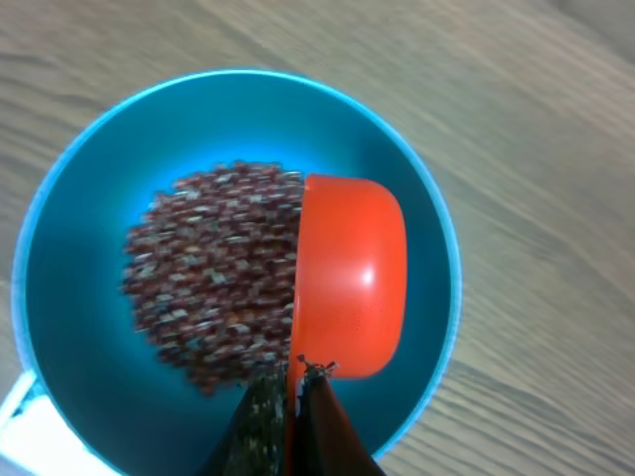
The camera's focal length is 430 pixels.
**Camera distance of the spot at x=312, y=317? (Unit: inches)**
roughly 4.5 inches

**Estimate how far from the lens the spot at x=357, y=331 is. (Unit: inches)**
roughly 4.6 inches

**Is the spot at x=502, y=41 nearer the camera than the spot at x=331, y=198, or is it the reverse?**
the spot at x=331, y=198

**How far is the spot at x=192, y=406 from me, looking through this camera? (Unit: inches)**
roughly 7.8 inches

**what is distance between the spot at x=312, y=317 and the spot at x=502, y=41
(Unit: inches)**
roughly 11.2 inches

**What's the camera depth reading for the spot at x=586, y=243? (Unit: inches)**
roughly 11.9 inches

